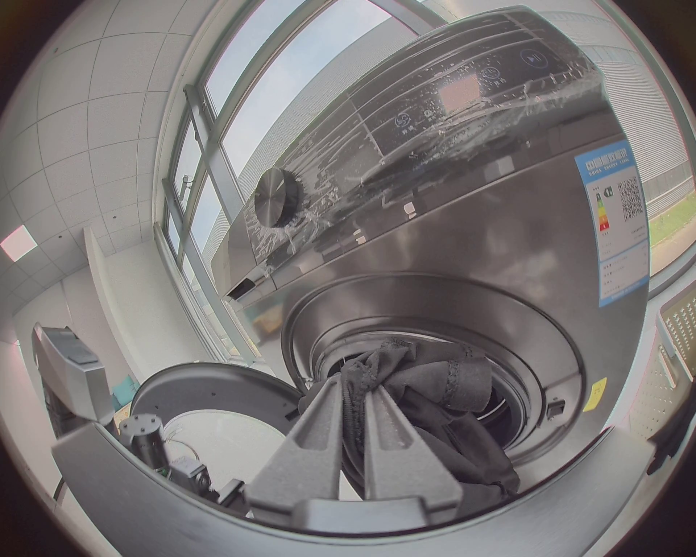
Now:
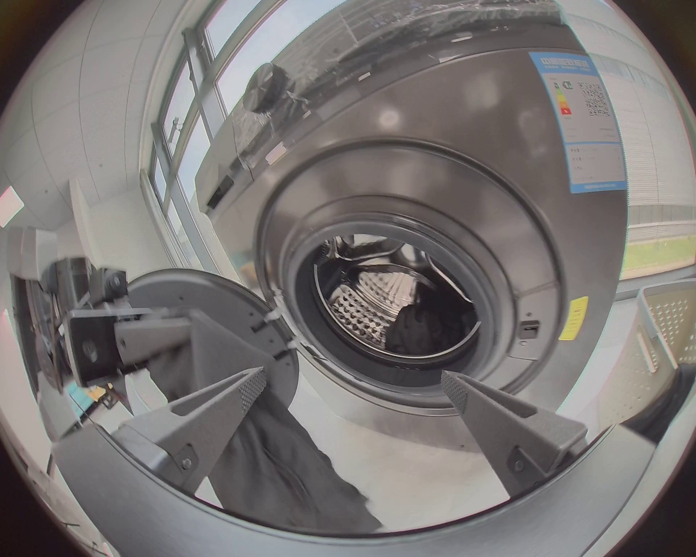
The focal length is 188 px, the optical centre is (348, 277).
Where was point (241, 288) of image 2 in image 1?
[271, 378]
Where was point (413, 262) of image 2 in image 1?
hidden
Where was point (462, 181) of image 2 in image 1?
[498, 310]
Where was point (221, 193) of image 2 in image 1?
[243, 290]
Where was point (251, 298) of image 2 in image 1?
[282, 388]
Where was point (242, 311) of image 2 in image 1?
[275, 403]
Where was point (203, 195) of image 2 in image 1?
[224, 288]
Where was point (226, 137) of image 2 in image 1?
[242, 240]
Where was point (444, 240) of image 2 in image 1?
[478, 357]
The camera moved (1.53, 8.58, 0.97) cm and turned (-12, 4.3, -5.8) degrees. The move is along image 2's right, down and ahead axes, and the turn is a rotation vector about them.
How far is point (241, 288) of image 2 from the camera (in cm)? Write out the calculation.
In image 1: (271, 378)
Lens distortion: too large to triangulate
Estimated depth ≈ 31.7 cm
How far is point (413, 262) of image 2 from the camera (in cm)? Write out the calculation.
In image 1: hidden, so can't triangulate
Estimated depth ≈ 48.4 cm
